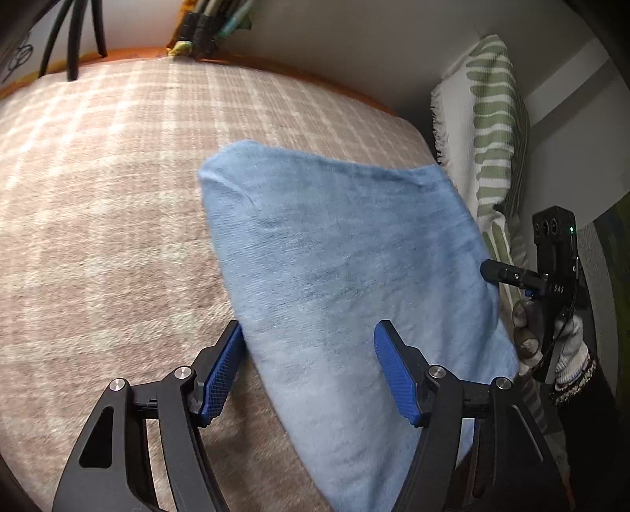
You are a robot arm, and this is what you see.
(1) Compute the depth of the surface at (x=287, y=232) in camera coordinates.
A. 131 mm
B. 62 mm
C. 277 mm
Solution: A
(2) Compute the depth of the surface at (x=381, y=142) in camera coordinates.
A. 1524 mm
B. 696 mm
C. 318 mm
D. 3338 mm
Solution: C
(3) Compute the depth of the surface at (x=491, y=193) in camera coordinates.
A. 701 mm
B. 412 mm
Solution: B
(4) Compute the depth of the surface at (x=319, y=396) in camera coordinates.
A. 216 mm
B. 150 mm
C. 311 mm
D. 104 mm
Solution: D
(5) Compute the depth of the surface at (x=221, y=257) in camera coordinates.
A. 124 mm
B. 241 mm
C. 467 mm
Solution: A
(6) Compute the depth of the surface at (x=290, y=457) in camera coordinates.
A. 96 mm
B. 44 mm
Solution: A
